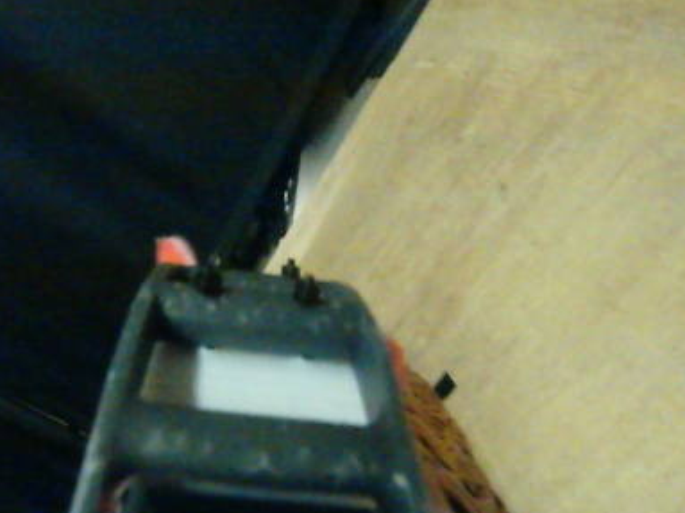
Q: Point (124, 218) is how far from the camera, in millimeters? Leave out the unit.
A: 504
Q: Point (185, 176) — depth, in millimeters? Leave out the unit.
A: 516
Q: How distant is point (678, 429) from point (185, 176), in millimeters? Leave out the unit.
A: 426
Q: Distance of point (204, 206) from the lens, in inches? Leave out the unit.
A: 21.0
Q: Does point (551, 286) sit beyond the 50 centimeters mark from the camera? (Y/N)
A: N
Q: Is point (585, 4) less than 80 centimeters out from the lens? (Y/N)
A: Y
